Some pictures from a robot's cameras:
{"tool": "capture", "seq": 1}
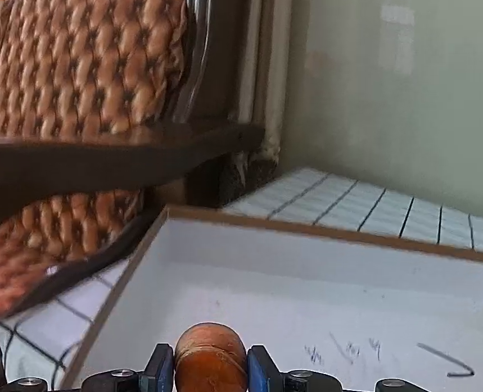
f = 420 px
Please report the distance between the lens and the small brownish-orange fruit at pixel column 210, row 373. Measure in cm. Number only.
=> 12.2
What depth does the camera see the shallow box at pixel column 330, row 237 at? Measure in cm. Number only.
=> 32.7
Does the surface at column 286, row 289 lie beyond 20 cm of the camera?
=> yes
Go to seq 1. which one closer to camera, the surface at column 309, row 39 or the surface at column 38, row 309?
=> surface at column 38, row 309
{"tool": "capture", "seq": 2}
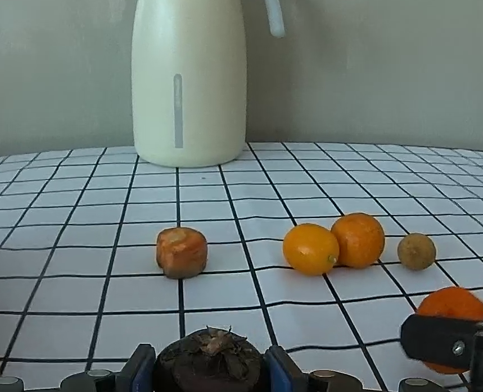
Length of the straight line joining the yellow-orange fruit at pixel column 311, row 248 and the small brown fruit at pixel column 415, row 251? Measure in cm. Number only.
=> 7.7
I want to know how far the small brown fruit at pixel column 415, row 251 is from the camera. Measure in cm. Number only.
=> 27.3
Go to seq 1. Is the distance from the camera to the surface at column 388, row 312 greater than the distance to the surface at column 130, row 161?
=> no
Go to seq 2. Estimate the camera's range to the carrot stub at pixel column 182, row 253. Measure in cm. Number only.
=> 26.0
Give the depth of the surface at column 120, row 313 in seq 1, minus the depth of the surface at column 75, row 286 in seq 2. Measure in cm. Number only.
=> -3.9
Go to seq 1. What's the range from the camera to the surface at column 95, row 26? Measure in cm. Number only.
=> 64.3
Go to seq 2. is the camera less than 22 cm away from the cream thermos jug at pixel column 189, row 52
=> no
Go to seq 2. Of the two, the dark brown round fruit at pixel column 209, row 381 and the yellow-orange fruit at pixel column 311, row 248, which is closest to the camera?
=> dark brown round fruit
